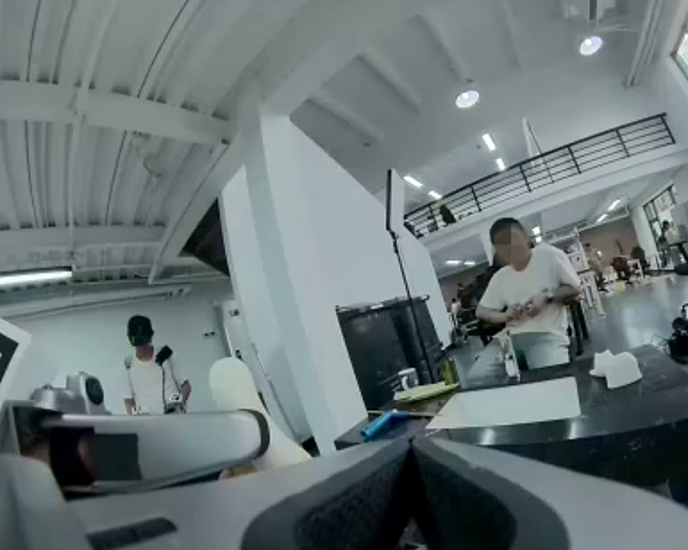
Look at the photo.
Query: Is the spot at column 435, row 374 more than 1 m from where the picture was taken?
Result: Yes.
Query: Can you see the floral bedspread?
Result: No.
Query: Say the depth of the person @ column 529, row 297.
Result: 1.28 m.
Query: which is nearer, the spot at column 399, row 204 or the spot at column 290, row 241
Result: The spot at column 290, row 241.
